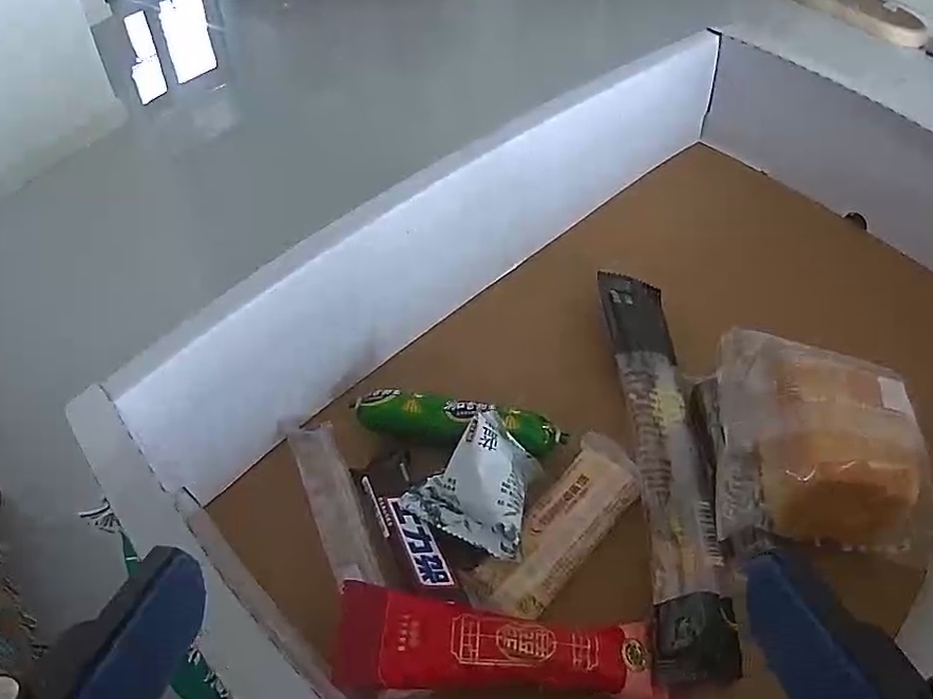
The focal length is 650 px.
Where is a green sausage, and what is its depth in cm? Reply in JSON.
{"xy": [423, 419], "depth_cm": 30.2}
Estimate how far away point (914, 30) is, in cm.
180.2
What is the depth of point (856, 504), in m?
0.236
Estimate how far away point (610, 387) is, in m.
0.332
